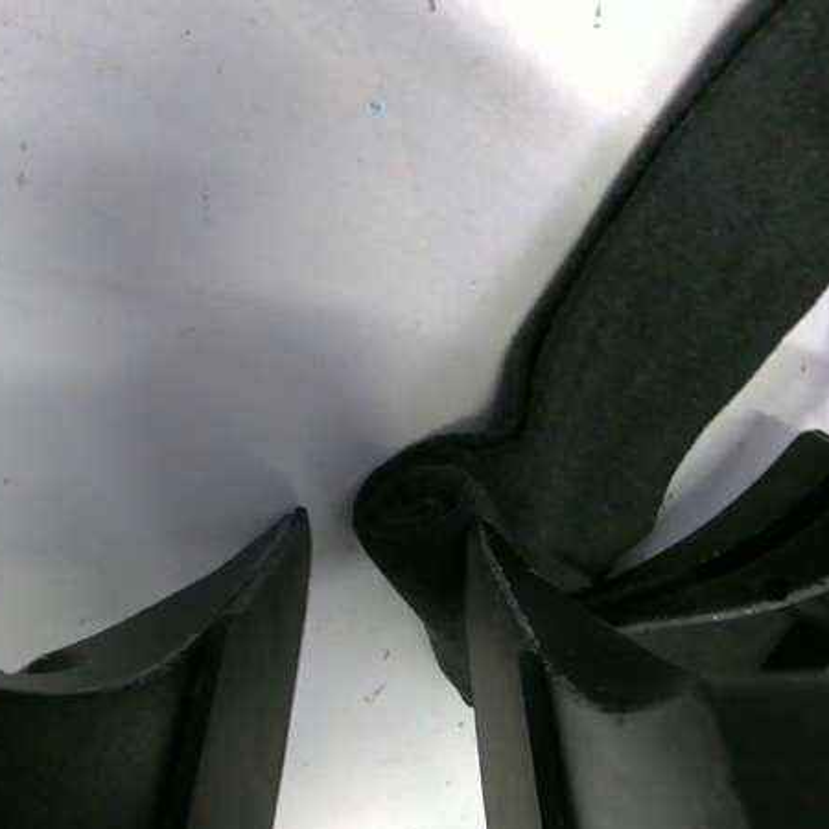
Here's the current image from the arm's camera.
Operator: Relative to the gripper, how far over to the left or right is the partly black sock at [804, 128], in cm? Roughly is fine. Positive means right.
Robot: +9
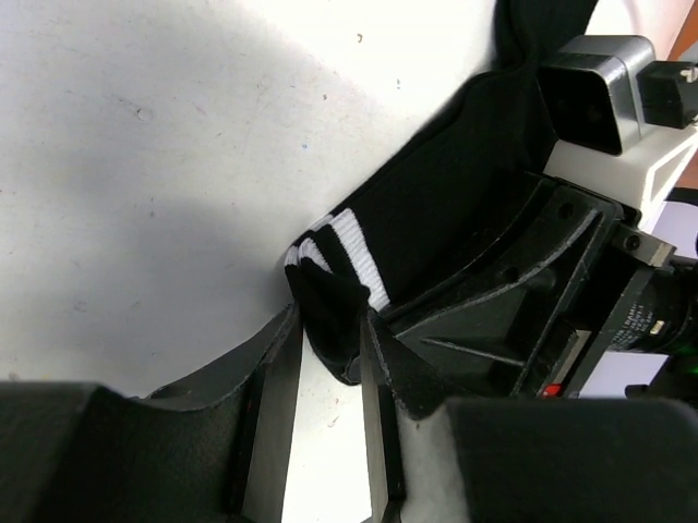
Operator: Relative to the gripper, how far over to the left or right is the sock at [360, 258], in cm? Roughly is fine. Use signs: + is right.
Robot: +1
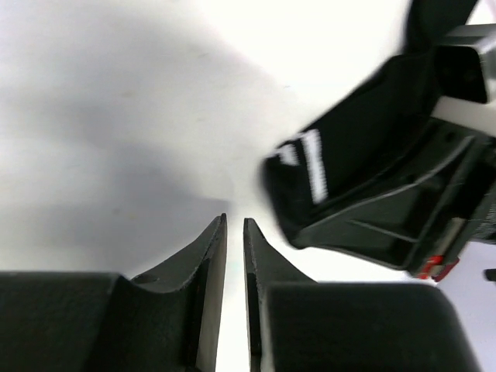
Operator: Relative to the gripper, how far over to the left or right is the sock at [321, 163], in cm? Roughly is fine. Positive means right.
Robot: +5
